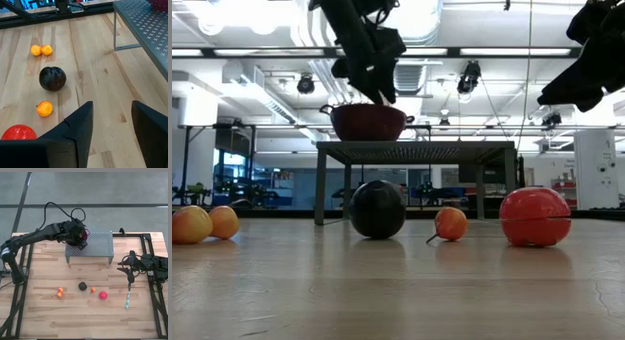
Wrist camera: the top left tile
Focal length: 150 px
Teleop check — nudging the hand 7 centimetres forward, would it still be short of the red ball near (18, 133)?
yes

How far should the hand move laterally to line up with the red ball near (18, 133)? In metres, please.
The lateral offset of the red ball near (18, 133) from the gripper fingertips is 0.145 metres to the left.

